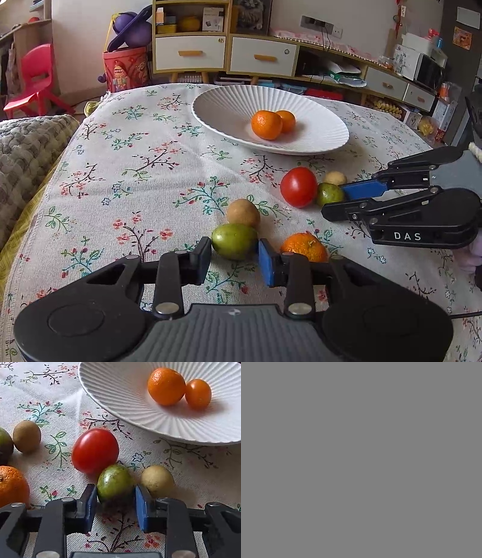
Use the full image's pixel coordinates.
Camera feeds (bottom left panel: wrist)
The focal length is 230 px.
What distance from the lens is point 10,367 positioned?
11.01 inches

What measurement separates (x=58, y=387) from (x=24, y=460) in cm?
11.0

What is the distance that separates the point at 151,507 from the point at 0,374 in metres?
0.274

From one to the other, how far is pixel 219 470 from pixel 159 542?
8.6cm

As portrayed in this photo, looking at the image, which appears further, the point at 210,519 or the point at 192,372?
the point at 192,372

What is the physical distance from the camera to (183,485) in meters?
0.179

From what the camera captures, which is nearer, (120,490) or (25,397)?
(120,490)

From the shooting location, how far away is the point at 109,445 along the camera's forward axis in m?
0.167

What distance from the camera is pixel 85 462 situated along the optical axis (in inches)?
6.57

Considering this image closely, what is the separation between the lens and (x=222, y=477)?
0.186 m

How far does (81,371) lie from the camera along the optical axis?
20.7 centimetres

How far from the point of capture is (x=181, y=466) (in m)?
0.190

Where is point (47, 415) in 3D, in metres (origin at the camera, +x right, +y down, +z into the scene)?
(-0.074, -0.045, 0.222)

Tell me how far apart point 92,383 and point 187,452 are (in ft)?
0.350

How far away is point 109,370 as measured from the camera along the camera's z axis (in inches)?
9.42

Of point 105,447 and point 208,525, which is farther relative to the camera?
point 105,447

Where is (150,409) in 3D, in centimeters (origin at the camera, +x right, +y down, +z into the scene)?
(3.0, -4.9, 22.3)
